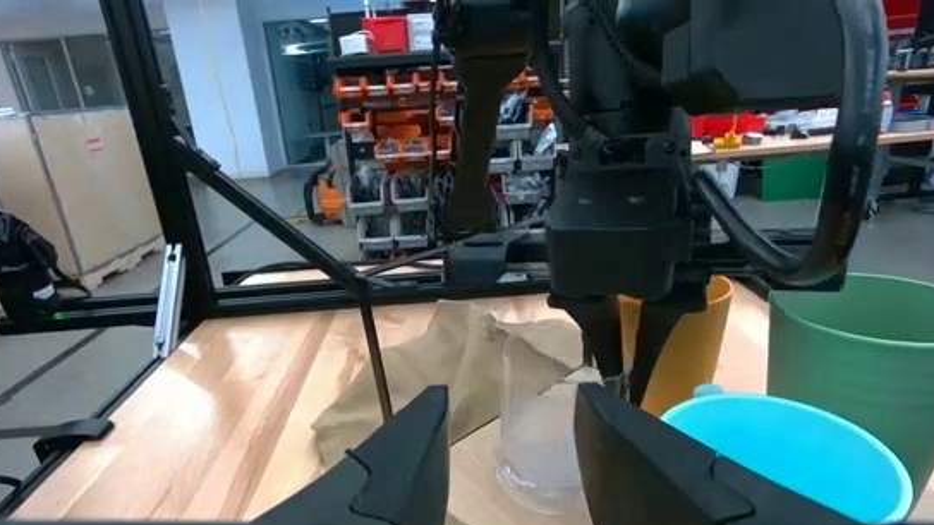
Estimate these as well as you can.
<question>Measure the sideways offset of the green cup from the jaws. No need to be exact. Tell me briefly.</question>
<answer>Just about 156 millimeters to the right.</answer>
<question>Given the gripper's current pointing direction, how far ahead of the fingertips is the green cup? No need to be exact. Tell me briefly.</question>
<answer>It's 98 millimeters.</answer>
